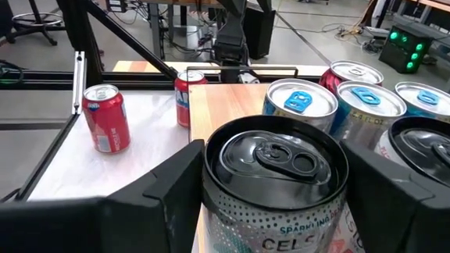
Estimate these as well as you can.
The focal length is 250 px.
which is tinier in reality, the red can at (103, 97) or the dark lid at (276, 162)? dark lid
Measured against the red canned beverage at (346, 70), does the red can at (103, 97) sit left or right in the frame? left
Hey, the place where the red canned beverage at (346, 70) is: how would the dark lid at (276, 162) have to move to get there, in the camera's left/right, up/down and forward/back? Use cm. Positive means right and up and forward. [9.2, 6.1, 17.6]
In this photo, would you say the dark lid at (276, 162) is down or up from the red can at (103, 97)? down
If the robot picked up the dark lid at (276, 162) and set it down at the red can at (103, 97), would the object move farther from the camera or closer to the camera? farther
